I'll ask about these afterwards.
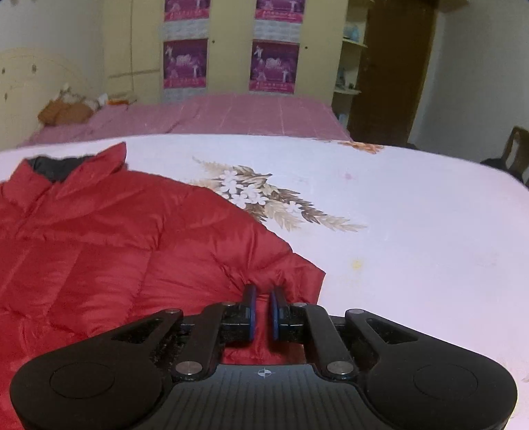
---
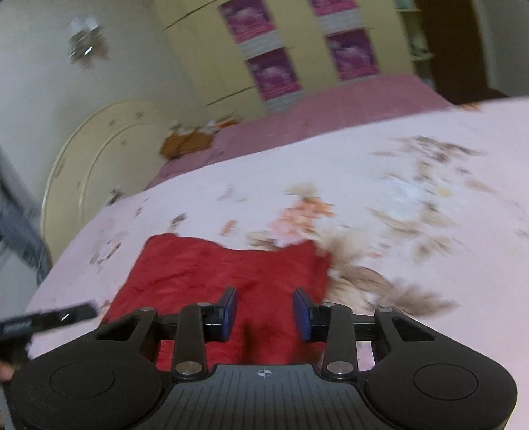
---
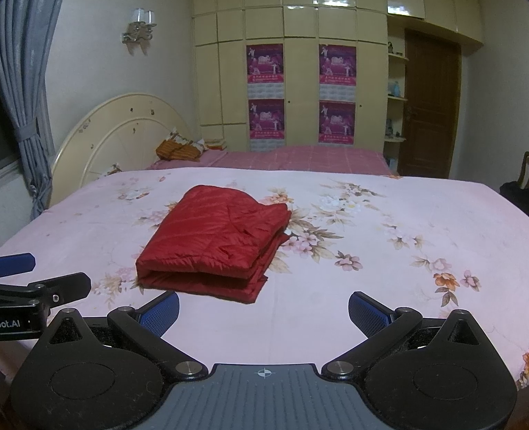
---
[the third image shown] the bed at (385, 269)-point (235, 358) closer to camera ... point (235, 358)
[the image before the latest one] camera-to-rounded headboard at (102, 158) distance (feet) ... 4.2
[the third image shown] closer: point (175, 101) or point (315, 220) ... point (315, 220)
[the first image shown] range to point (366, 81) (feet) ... 7.8
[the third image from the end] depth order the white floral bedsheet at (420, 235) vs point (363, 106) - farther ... point (363, 106)
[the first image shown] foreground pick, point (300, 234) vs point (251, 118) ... point (300, 234)
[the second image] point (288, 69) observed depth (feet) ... 6.9
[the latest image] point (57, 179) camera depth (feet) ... 3.5
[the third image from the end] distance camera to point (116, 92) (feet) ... 6.3
